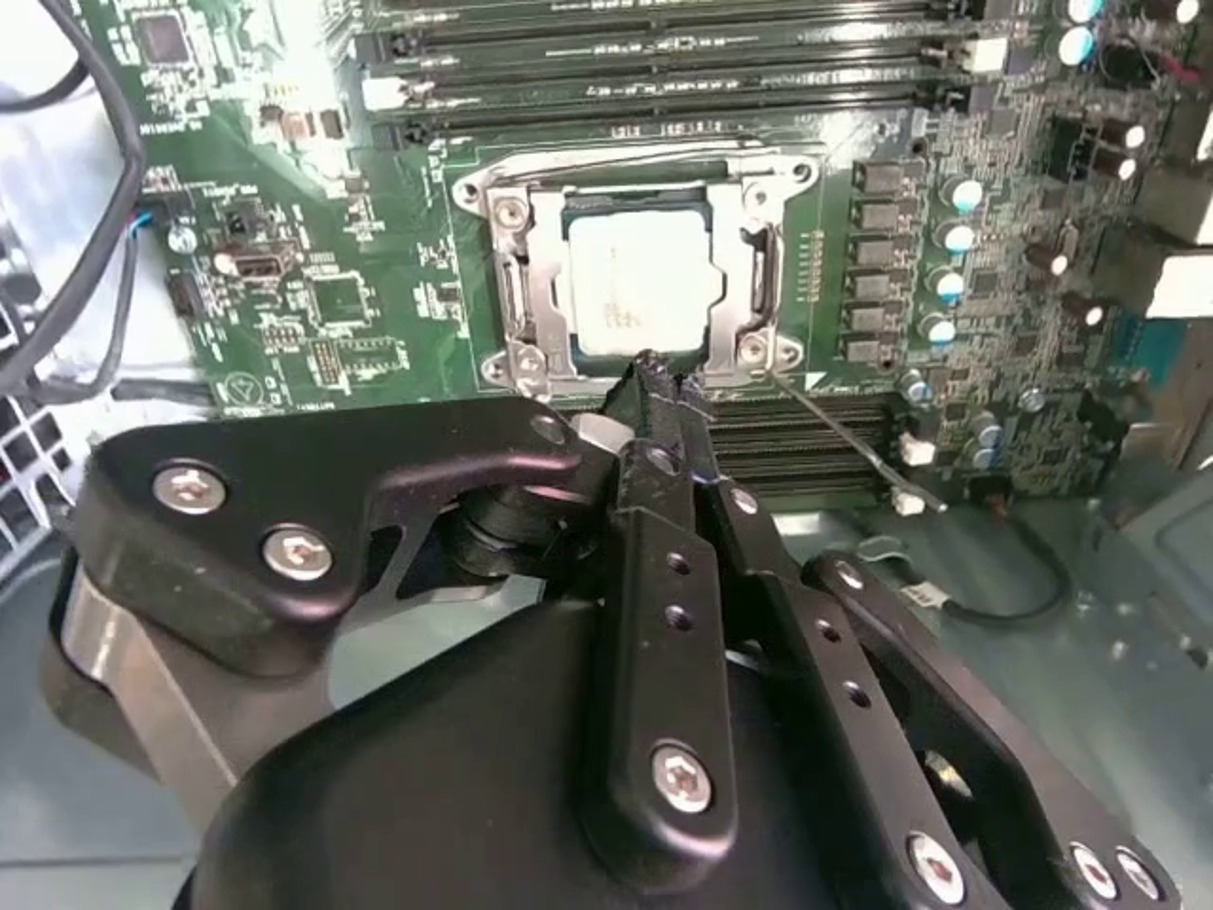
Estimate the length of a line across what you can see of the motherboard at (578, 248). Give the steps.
True size ~ 28.7 cm
Edges: (165, 248), (1200, 248)
Size in the image = 1200 - 165 = 1035 px
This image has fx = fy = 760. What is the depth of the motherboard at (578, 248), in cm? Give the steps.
Depth = focal length * true size / size in the image = 760 * 28.7 / 1035 = 21.1 cm
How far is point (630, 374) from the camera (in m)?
0.163
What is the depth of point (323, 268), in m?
0.226
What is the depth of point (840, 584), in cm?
11.3
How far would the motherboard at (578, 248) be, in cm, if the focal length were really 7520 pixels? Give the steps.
Depth = focal length * true size / size in the image = 7520 * 28.7 / 1035 = 208.5 cm
